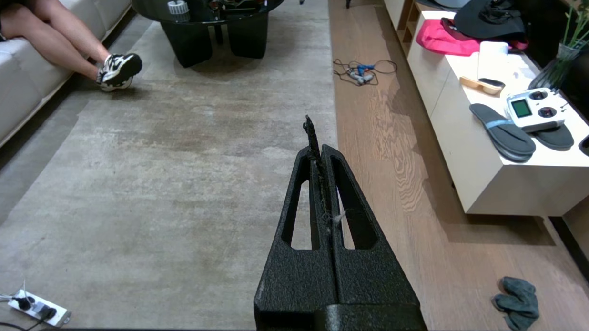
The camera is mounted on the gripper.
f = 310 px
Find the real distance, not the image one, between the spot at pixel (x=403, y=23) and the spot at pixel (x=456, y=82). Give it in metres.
approx 1.127 m

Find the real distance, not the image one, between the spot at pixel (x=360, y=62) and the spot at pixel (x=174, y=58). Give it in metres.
approx 1.272 m

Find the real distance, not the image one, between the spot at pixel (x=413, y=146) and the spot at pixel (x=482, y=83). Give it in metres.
approx 0.468 m

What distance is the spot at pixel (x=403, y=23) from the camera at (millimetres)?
Roughly 2211 mm.

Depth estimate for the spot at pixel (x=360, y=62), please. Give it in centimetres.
The camera is 212.2 cm from the spot at pixel (x=360, y=62).

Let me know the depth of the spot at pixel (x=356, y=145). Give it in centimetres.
Roughly 159.5 cm from the viewpoint.

